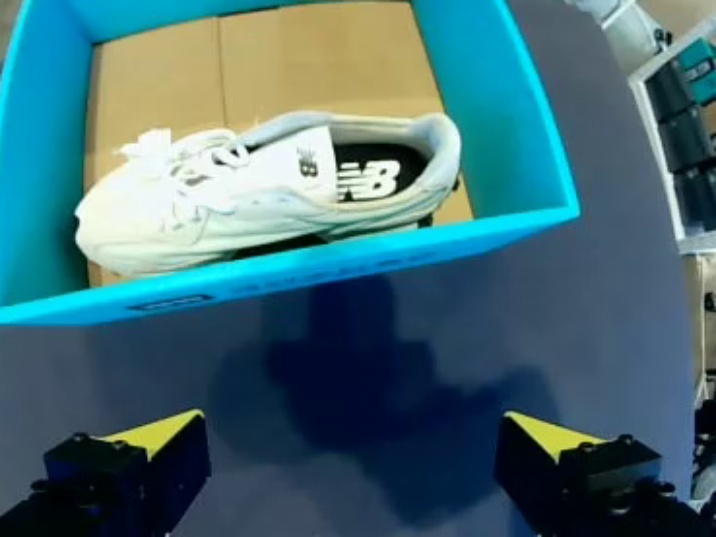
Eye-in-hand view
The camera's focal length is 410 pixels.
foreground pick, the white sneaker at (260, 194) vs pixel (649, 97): The white sneaker at (260, 194)
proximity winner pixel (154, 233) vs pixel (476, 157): Pixel (154, 233)
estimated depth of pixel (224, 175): 24 centimeters
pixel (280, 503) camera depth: 31 centimeters
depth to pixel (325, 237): 27 centimeters
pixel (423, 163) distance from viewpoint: 31 centimeters
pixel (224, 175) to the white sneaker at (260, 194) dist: 3 centimeters
